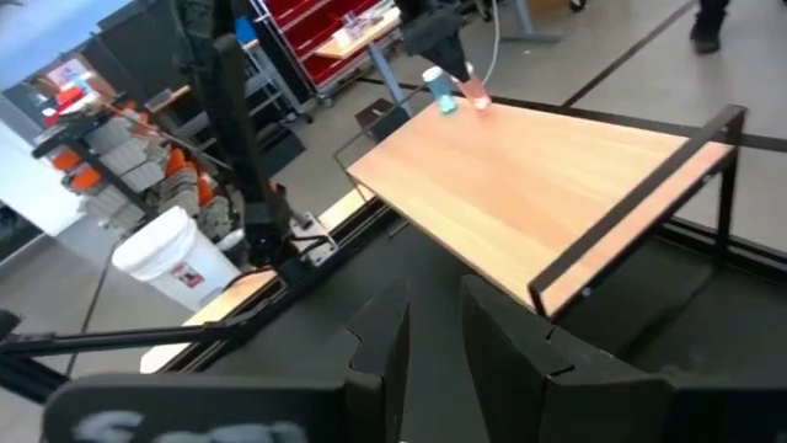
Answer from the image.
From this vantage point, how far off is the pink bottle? about 19.0 inches
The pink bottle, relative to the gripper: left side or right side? right
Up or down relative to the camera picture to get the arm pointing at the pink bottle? up
